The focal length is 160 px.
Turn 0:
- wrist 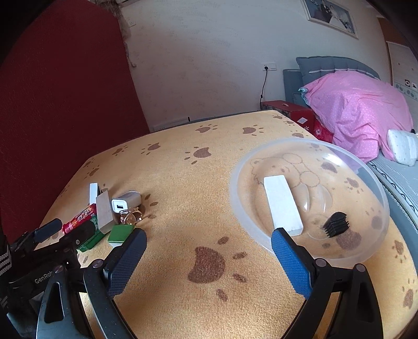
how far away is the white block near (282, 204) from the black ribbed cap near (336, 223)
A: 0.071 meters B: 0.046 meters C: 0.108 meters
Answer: A
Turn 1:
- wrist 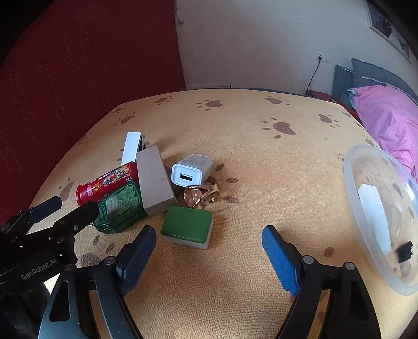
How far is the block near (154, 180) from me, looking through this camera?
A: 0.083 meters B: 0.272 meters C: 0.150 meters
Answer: C
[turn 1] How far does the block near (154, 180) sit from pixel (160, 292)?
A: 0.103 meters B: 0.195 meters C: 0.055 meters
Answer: A
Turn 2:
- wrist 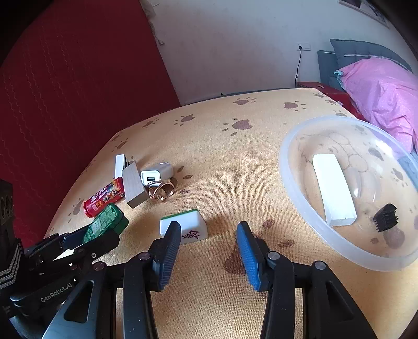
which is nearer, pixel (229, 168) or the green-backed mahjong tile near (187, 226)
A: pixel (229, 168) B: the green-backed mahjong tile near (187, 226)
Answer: B
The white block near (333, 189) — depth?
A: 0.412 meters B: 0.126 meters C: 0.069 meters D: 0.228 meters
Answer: B
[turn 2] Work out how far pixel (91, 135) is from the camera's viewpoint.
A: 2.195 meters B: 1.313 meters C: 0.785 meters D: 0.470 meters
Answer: D
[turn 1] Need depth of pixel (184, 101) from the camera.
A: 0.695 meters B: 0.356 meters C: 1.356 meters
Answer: B
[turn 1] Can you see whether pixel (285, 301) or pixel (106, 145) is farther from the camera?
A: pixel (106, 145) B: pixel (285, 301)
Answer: A
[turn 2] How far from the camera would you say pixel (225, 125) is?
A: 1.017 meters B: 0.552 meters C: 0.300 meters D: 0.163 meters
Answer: C
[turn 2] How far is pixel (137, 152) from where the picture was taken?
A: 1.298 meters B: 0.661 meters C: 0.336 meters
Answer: C
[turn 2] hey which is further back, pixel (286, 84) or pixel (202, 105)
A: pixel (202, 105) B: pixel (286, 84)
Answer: B
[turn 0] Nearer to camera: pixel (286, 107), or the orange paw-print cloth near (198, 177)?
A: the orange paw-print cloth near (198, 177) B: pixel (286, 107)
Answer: A
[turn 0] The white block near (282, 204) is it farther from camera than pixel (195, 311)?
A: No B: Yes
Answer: B
